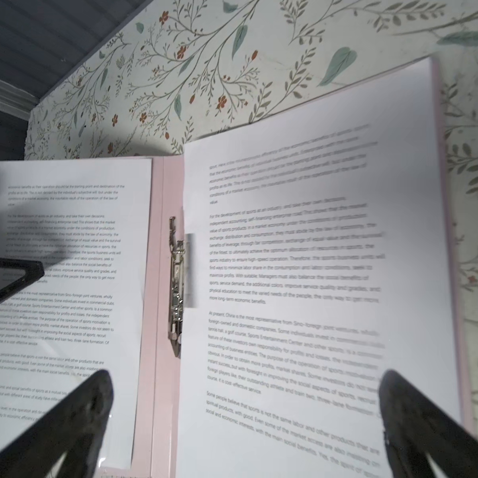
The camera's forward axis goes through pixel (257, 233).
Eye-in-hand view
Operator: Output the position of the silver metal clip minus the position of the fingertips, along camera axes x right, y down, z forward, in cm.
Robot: (-7.2, -3.9, 18.7)
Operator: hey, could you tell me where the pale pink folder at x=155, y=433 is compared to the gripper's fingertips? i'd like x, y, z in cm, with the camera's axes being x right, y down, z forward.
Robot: (-8.7, 13.4, 16.8)
